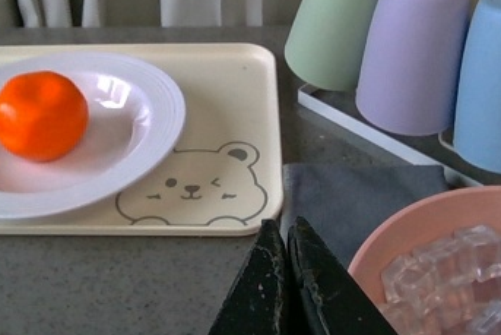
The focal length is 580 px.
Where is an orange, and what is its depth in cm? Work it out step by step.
Pixel: (38, 108)
Opposite edges: (19, 156), (59, 75)
Size in the image = √((59 − 19)² + (156 − 75)²) = 90 px
True size ≈ 7.3 cm
Distance from the camera = focal length × true size ÷ size in the image = 580 × 7.3 ÷ 90 = 47.0 cm
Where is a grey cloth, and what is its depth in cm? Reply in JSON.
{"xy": [343, 201], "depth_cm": 42.4}
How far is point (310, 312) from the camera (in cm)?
7.9
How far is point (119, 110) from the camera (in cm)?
53.4
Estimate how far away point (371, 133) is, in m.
0.498
